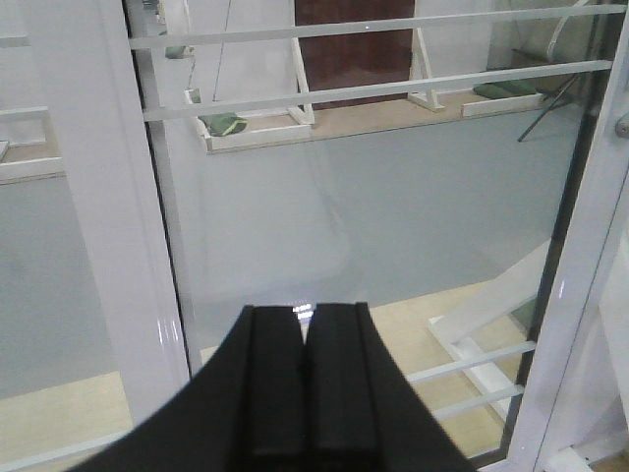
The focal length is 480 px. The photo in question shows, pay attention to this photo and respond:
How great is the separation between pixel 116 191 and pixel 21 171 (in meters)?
0.088

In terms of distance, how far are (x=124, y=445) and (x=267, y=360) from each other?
0.106 ft

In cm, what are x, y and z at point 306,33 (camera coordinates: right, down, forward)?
(0.2, -18.4, 48.9)

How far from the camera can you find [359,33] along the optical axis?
508 mm

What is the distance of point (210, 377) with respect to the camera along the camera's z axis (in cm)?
8.6

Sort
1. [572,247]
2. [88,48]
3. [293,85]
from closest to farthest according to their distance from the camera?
[88,48], [293,85], [572,247]

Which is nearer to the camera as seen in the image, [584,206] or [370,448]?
[370,448]

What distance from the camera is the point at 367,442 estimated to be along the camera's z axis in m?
0.071

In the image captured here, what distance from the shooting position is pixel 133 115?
460 mm

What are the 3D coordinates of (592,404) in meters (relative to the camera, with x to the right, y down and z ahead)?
(0.570, 0.372, 0.967)

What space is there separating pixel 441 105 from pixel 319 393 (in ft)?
1.793

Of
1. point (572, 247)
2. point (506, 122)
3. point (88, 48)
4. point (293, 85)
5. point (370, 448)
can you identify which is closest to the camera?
point (370, 448)

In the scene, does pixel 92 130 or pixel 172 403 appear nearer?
pixel 172 403

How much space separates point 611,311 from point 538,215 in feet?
0.771

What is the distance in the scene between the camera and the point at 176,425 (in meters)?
0.072

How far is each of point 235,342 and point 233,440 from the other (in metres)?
0.030

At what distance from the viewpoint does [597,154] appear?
67.5cm

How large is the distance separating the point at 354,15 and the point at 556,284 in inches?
21.57

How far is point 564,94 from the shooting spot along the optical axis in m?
0.636

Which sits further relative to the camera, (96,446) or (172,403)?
(96,446)

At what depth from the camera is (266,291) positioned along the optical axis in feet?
2.067

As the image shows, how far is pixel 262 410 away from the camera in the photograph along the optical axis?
8.2 cm

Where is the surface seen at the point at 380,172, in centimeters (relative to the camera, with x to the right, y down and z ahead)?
(9.5, -5.5, 59.8)
